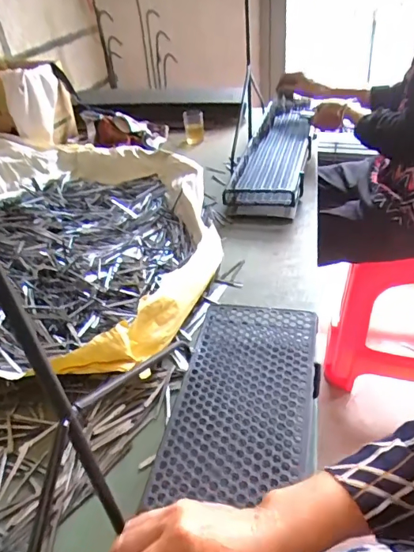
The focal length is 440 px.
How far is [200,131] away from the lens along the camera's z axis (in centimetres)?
138.3

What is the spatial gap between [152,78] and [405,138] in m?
1.439

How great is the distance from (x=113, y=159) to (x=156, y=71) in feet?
3.418

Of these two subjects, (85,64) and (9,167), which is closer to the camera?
(9,167)

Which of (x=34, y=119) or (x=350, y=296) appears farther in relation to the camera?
(x=34, y=119)

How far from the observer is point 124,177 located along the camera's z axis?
4.028 feet

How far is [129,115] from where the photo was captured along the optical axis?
143.8 centimetres

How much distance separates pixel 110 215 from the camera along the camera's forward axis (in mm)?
984

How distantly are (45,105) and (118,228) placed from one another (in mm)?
607

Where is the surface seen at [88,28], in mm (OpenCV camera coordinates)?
(-563, -1169, 2083)

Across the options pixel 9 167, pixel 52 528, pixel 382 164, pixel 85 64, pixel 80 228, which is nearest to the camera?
pixel 52 528

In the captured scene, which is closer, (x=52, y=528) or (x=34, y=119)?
(x=52, y=528)

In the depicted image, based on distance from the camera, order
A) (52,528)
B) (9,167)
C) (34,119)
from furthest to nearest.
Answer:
(34,119) > (9,167) > (52,528)

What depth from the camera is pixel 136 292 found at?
0.729 meters

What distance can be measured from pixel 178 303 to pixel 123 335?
12.2 centimetres

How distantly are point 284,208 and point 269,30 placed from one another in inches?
84.06

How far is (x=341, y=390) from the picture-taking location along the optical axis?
1345 millimetres

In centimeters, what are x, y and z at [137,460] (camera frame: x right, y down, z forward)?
(-7.9, 20.8, 49.7)

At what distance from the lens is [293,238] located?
860 mm

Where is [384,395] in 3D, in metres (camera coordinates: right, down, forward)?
(0.505, 0.339, 1.253)

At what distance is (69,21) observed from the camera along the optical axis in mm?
2066

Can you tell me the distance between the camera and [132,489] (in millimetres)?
474

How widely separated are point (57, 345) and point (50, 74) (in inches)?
39.60
